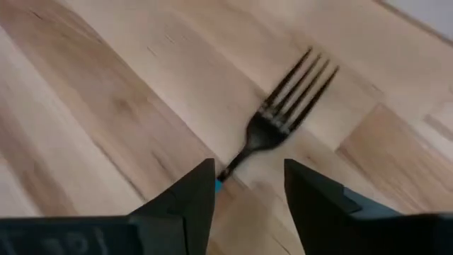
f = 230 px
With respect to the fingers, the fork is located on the right.
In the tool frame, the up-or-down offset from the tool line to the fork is 0.7 inches up.
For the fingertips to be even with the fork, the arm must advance 0.9 inches.
